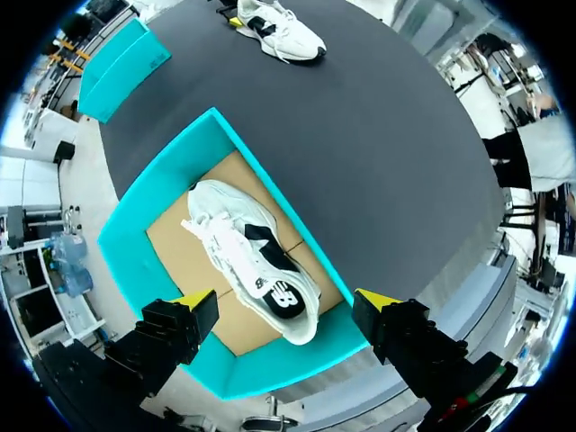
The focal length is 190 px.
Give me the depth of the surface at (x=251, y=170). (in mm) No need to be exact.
328mm.
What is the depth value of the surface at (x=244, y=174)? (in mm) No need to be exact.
329mm.
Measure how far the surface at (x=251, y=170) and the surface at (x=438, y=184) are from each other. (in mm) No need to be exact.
415mm.
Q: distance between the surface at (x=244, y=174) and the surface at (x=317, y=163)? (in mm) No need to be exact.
133mm.
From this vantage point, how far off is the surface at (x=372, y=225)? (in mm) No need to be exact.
337mm.
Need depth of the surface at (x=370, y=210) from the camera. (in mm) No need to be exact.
336mm.
